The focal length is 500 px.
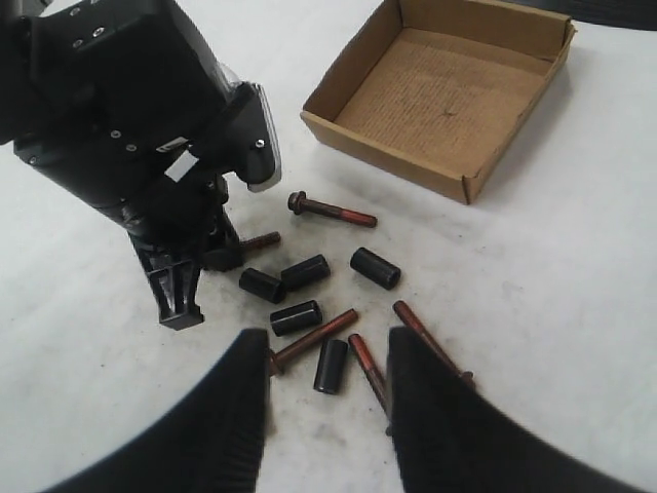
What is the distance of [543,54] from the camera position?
1.327 ft

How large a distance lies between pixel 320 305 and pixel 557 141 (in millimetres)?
213

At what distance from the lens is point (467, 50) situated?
43.6cm

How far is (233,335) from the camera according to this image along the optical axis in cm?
38.5

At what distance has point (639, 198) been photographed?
13.23 inches

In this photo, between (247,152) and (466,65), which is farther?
(466,65)

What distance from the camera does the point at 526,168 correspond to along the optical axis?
1.219ft

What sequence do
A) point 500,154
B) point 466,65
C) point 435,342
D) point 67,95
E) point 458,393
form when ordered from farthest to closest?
point 466,65 → point 500,154 → point 435,342 → point 67,95 → point 458,393

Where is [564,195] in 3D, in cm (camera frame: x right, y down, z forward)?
(16.4, -1.9, 35.3)

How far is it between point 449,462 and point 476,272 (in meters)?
0.290

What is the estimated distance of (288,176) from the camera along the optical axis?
0.438 m

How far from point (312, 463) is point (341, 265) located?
13.6 cm

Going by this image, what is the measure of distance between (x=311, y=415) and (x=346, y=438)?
0.093 feet

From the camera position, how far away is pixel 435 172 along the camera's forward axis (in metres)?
0.353

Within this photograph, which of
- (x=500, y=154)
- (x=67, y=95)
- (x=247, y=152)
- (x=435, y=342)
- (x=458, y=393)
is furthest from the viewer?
(x=500, y=154)

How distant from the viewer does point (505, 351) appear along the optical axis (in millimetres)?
319

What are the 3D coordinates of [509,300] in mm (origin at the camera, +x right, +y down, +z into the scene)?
(119, 51, 333)

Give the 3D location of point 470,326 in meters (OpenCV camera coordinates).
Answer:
(0.093, 0.068, 0.333)

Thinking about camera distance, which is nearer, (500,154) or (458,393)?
(458,393)

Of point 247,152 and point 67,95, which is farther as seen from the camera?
point 247,152

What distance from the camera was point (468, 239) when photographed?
36.1 cm

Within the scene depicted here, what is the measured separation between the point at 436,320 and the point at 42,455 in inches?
12.50

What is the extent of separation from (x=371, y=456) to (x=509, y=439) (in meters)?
0.269
